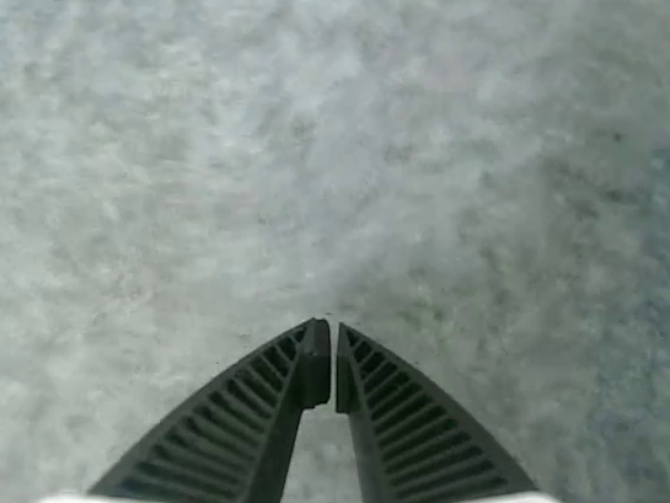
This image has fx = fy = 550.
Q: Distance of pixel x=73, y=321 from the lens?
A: Maybe 0.152 m.
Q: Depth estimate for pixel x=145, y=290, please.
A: Around 0.151 m.
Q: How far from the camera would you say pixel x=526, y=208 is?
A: About 0.145 m.
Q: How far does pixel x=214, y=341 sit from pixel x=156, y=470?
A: Roughly 0.063 m in a straight line.
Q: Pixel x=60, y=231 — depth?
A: Around 0.155 m.
